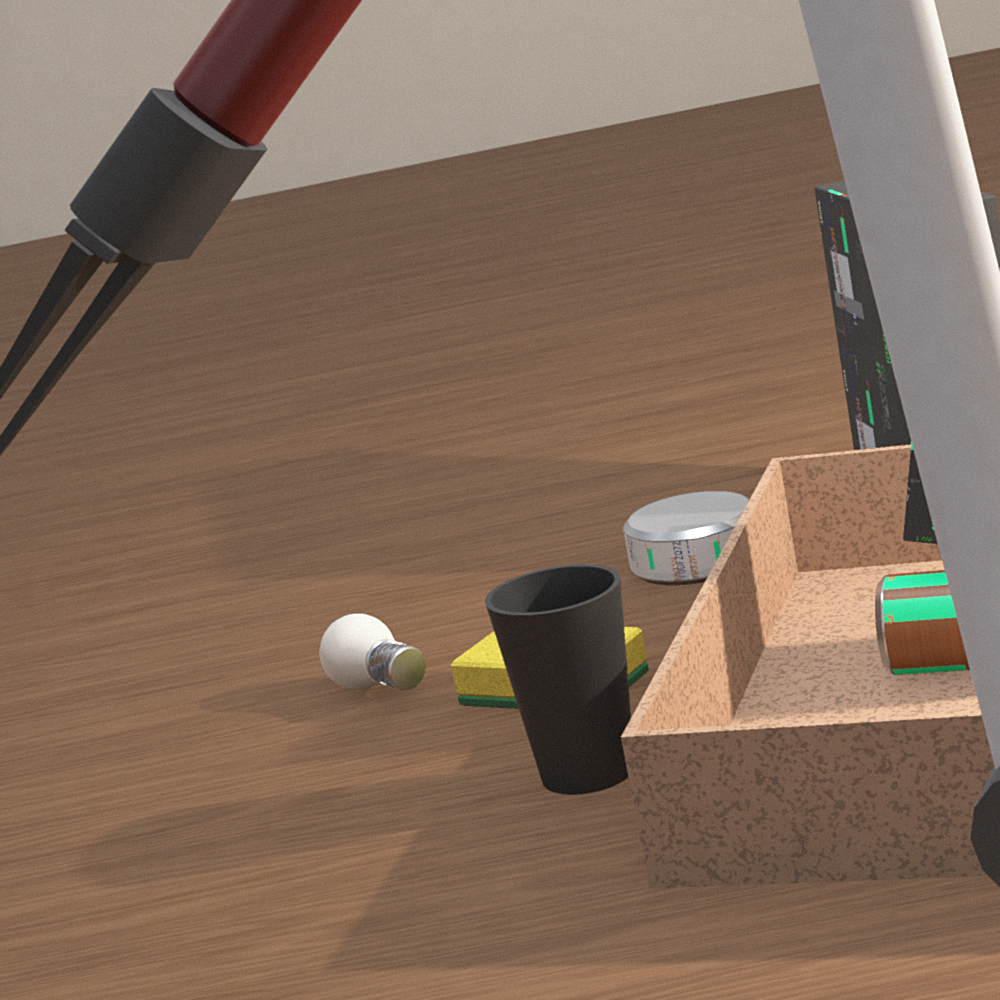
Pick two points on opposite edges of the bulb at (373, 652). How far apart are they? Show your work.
Physical span: about 4.2 cm
Edges: (373, 617), (373, 686)
Span in pixels = 686 - 617 = 69 px
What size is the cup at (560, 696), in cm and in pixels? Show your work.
Physical span: about 11.6 cm
Edges: (551, 567), (568, 794)
Span in pixels = sqrt((568 - 551)^2 + (794 - 567)^2) = 228 px
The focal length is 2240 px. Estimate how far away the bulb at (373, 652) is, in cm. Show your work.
Depth = focal length * physical span / span in pixels = 2240 * 4.2 / 69 = 136.3 cm
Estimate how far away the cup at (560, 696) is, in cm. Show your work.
Depth = focal length * physical span / span in pixels = 2240 * 11.6 / 228 = 114.0 cm
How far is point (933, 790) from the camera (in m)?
0.96
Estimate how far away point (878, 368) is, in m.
1.39
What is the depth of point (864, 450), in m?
1.33
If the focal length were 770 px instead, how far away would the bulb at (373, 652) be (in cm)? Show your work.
Depth = focal length * physical span / span in pixels = 770 * 4.2 / 69 = 46.9 cm
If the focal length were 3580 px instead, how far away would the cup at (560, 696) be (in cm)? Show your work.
Depth = focal length * physical span / span in pixels = 3580 * 11.6 / 228 = 182.1 cm
